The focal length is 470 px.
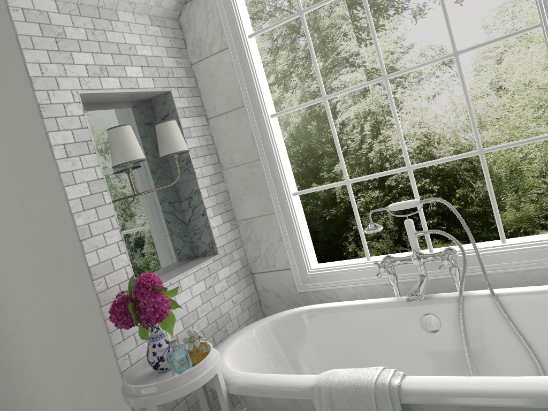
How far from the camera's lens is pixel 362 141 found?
805cm

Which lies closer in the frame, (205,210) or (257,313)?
(205,210)

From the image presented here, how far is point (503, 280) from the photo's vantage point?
249 centimetres

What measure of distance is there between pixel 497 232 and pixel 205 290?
19.1 ft

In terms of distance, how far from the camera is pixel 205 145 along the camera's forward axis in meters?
3.18

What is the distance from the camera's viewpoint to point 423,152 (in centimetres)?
759

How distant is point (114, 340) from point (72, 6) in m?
1.73

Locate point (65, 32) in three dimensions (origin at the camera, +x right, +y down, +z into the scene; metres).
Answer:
(-1.07, -0.78, 2.43)

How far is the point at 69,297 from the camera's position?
94.0 inches

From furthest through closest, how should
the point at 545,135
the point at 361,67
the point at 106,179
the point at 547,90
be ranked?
1. the point at 361,67
2. the point at 547,90
3. the point at 106,179
4. the point at 545,135

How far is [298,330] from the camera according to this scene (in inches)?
109

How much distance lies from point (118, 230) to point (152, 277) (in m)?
0.41

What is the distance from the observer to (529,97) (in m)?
6.71

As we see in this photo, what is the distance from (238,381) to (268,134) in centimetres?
152

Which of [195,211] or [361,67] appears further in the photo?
[361,67]

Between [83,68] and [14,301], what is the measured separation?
4.45 ft

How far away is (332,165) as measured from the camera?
8.41 meters

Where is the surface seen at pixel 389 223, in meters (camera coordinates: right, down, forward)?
(1.97, 0.66, 8.10)

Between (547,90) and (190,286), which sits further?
(547,90)

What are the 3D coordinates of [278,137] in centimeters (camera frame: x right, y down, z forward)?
(3, -31, 306)

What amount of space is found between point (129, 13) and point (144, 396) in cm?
213

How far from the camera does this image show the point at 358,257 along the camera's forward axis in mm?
8504

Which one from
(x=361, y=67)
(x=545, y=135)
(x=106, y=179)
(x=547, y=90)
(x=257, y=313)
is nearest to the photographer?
(x=545, y=135)
